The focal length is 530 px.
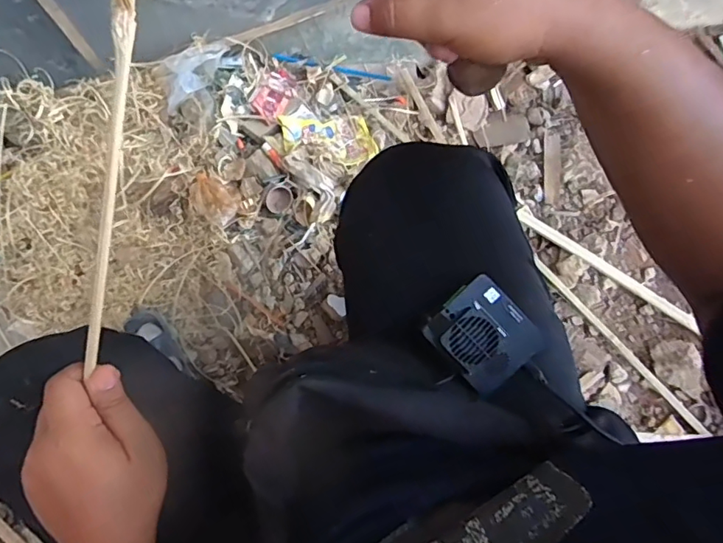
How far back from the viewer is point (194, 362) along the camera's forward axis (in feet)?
2.743

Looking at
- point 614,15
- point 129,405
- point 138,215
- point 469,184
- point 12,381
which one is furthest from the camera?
point 138,215

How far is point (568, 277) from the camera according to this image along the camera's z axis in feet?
3.025

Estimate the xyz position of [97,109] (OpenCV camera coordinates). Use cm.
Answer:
(-45.9, -28.1, 89.9)

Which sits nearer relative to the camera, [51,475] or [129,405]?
[51,475]

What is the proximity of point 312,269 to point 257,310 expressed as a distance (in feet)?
0.388

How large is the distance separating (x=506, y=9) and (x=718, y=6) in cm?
116.0

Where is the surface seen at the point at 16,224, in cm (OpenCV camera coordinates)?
(-54.5, -7.4, 81.3)

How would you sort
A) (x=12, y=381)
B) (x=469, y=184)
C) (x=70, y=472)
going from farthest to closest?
(x=469, y=184)
(x=12, y=381)
(x=70, y=472)

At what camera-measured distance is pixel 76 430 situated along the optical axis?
1.088 feet

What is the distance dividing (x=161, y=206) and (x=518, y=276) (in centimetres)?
60.9

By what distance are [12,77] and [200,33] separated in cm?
32.2

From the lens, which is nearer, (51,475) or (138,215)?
(51,475)

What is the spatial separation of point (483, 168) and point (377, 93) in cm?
56.9

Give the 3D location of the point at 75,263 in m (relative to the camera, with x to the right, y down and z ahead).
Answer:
(-0.465, -0.013, 0.840)

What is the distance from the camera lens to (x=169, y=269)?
858 mm

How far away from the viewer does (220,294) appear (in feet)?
2.786

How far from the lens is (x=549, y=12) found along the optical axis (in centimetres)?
27.9

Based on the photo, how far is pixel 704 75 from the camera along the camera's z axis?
0.969 feet

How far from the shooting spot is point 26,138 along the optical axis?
884 millimetres

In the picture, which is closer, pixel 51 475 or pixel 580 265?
pixel 51 475

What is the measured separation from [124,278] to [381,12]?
687 mm

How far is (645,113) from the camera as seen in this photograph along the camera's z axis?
30.6cm
